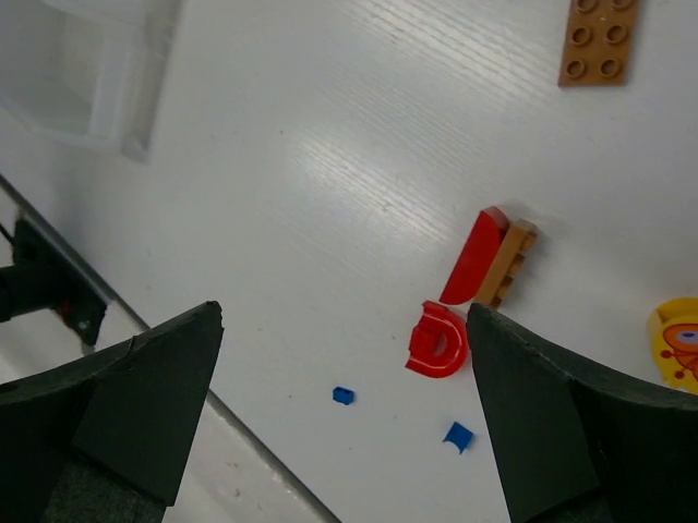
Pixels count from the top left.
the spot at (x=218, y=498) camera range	0.482 metres.
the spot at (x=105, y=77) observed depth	0.372 metres.
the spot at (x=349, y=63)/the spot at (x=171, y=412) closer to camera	The spot at (x=171, y=412).
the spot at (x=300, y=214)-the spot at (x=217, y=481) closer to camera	The spot at (x=300, y=214).
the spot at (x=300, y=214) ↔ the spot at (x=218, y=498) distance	0.353 metres.
